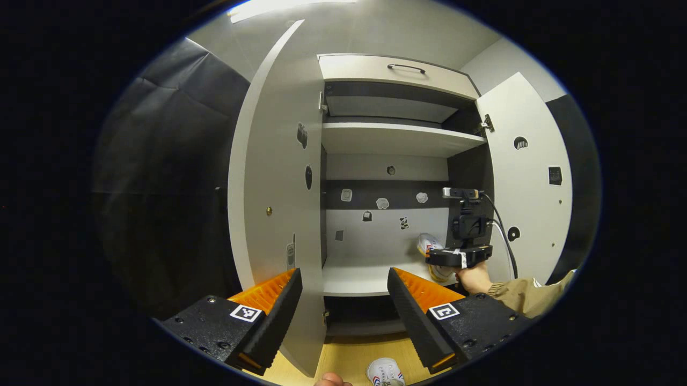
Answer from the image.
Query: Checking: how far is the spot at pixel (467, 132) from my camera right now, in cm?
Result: about 41.0 cm
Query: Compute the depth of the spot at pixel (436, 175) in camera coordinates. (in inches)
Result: about 21.7 in
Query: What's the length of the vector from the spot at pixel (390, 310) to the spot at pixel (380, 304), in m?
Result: about 0.049 m
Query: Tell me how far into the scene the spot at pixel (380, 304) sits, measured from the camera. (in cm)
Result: about 48.0 cm
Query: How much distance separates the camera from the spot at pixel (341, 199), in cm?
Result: about 56.0 cm
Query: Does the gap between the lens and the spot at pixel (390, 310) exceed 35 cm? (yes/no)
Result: yes
